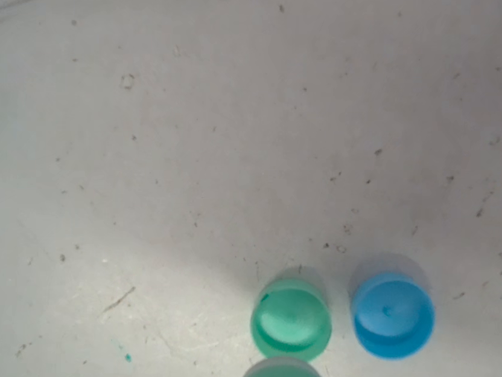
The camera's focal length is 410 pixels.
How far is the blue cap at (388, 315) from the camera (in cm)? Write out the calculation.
Actual span ≈ 2.7 cm
Edges: (353, 323), (434, 307)
Apparent span = √((434 - 353)² + (323 - 307)²) = 83 px
Distance = focal length × actual span / apparent span = 410 × 2.7 / 83 = 13.3 cm
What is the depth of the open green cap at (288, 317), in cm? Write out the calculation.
Actual span ≈ 2.6 cm
Edges: (252, 314), (330, 322)
Apparent span = √((330 - 252)² + (322 - 314)²) = 78 px
Distance = focal length × actual span / apparent span = 410 × 2.6 / 78 = 13.7 cm
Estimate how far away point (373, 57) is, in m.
0.123
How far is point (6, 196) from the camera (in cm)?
13.3
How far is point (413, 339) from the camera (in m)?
0.136
